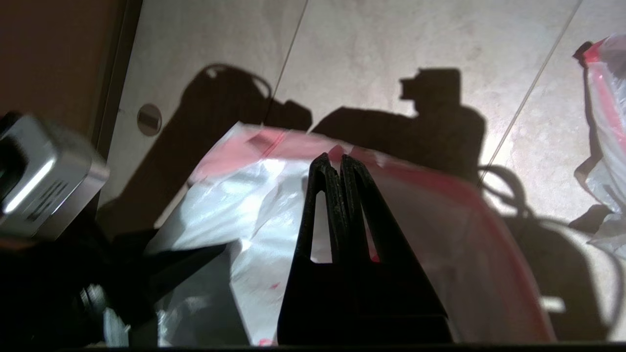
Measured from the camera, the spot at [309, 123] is 17.9 inches away.
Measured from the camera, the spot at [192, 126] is 20.9 inches away.
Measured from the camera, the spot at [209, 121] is 20.3 inches away.
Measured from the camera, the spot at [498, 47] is 14.1 inches away.
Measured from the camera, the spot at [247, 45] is 18.8 inches away.
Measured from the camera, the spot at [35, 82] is 20.0 inches away.
